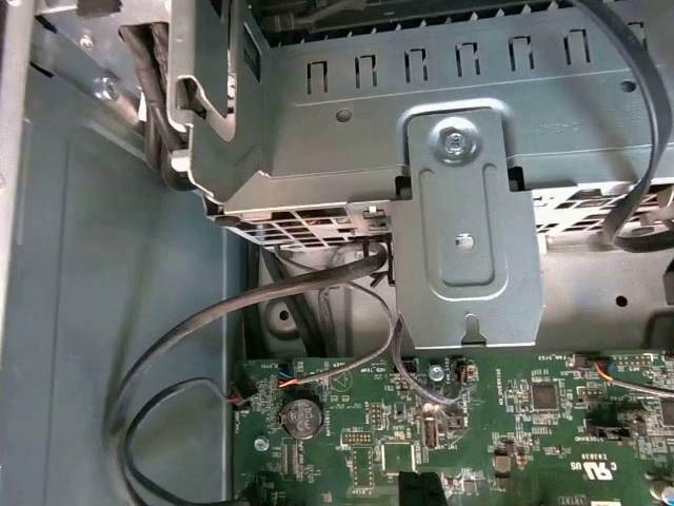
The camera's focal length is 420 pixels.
Judge whether the spot at pixel (453, 461) lies more than 30 centimeters away from the camera.
(a) No
(b) Yes
(a)
What distance separates the green motherboard @ (504, 421) from the camera?
(a) 13.9 centimeters
(b) 20.5 centimeters
(b)
Estimate depth: the spot at pixel (342, 454).
(a) 21.1 centimeters
(b) 14.4 centimeters
(c) 9.8 centimeters
(d) 6.7 centimeters
(a)
quick q: the spot at pixel (486, 421) under 30 centimeters from the cam?
(a) No
(b) Yes
(b)
What is the depth value of the spot at pixel (391, 469)?
(a) 12.6 centimeters
(b) 20.7 centimeters
(b)
What distance is the spot at pixel (649, 288) from the camera at?
(a) 21.2 centimeters
(b) 12.4 centimeters
(c) 36.5 centimeters
(a)
The spot at pixel (17, 447) or the spot at pixel (490, 408): which one is farther away from the camera?
(a) the spot at pixel (17, 447)
(b) the spot at pixel (490, 408)
(b)
